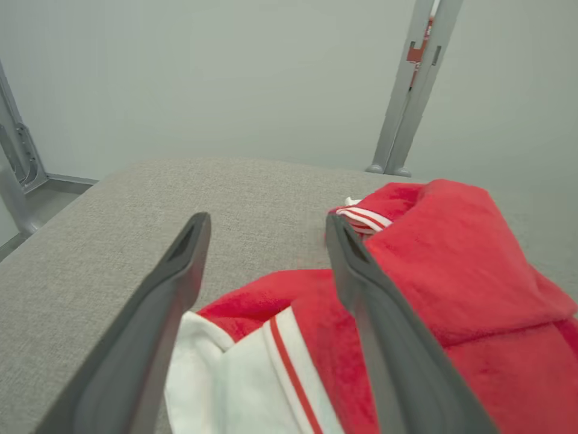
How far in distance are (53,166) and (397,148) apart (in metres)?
0.980

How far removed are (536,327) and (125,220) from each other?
0.314 m

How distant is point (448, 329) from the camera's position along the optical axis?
0.143 m

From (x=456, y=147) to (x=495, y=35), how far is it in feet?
0.719

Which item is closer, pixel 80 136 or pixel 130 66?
pixel 130 66

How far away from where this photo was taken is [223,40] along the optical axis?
586mm

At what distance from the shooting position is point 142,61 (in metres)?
0.624

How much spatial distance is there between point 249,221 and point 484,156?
24.53 inches

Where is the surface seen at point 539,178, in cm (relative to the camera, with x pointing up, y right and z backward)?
(8.7, 55.6, -69.0)

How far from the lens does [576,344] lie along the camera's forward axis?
0.168m

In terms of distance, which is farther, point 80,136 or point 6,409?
point 80,136

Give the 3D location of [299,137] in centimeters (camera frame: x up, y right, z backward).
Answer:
(18.9, 2.4, -69.4)

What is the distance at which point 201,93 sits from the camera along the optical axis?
0.656 metres

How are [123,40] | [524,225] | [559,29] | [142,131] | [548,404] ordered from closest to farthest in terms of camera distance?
[548,404]
[524,225]
[559,29]
[123,40]
[142,131]

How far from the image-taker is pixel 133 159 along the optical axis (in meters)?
0.779

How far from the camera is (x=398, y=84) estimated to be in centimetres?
60.8

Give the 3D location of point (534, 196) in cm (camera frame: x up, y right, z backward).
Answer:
(2.6, 31.1, -39.7)

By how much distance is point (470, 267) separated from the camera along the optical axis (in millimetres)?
163

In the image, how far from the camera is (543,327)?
0.160m

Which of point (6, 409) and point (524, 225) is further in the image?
point (524, 225)

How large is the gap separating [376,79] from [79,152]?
811 mm

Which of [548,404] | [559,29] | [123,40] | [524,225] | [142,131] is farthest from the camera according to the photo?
[142,131]

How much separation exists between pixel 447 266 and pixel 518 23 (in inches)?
24.07
